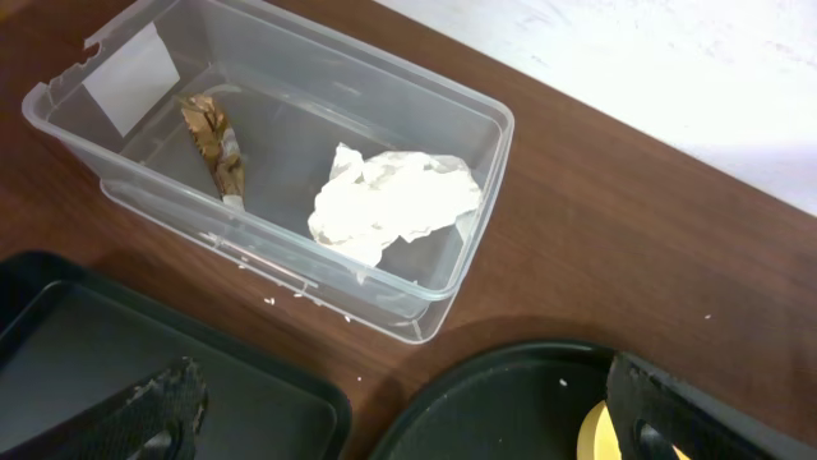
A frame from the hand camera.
(1) Would an arrow drawn from the gripper pointing away from the brownish-gold wrapper aim to the left or right?
Solution: right
(2) Suppose the brownish-gold wrapper moved straight down the image without any sideways drift. Would it end up in the right half of the frame?
Solution: no
